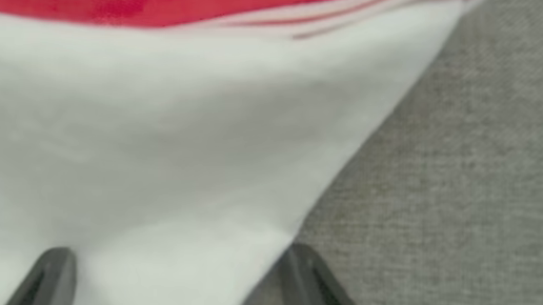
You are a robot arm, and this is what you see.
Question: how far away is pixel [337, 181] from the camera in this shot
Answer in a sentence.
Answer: The camera's distance to pixel [337, 181] comes out to 10.1 centimeters.

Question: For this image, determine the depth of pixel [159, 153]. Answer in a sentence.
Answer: The depth of pixel [159, 153] is 8.6 centimeters.

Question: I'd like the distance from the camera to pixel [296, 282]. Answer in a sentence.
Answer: Measured from the camera, pixel [296, 282] is 9.0 centimeters away.

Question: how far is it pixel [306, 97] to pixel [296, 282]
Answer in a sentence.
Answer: The direct distance between pixel [306, 97] and pixel [296, 282] works out to 3.1 centimeters.

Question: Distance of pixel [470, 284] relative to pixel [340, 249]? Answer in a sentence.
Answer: The distance of pixel [340, 249] from pixel [470, 284] is about 2.2 centimeters.

